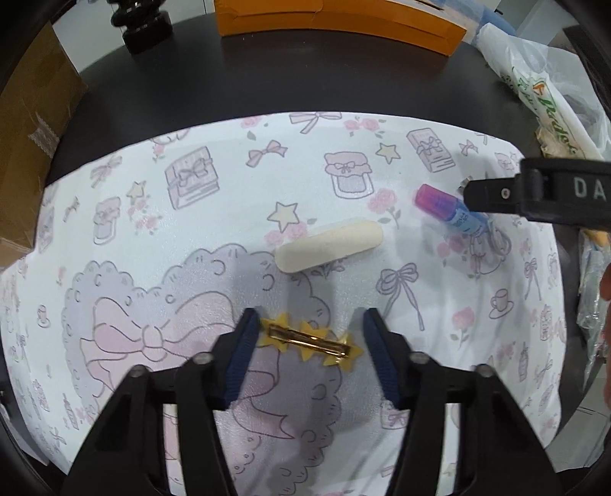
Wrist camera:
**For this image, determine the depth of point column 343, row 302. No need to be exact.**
5 inches

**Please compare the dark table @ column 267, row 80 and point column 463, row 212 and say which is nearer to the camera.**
point column 463, row 212

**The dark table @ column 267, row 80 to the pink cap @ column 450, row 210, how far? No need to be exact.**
7 inches

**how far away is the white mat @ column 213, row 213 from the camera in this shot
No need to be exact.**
5 inches

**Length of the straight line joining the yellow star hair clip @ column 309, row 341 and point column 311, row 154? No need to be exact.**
5 inches

